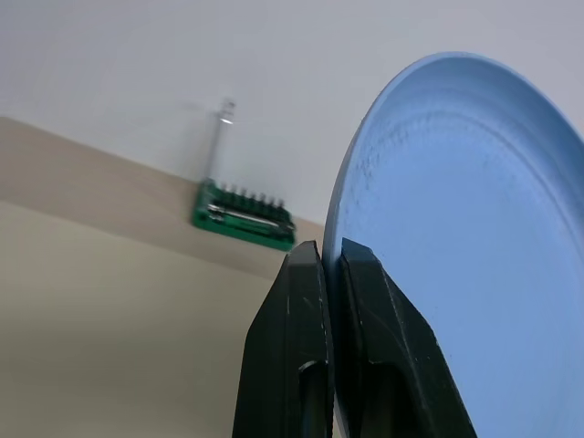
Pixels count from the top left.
From where the picture was taken, the spot at pixel x=555, y=192 is about 189 millimeters away.
In camera coordinates, the spot at pixel x=450, y=66 has a depth of 146 millimeters.
For the spot at pixel x=542, y=200 versus the spot at pixel x=316, y=297, closer to the camera is the spot at pixel x=316, y=297.
The segment joining the spot at pixel x=417, y=250 and the spot at pixel x=542, y=200 has a length of 103 millimeters.
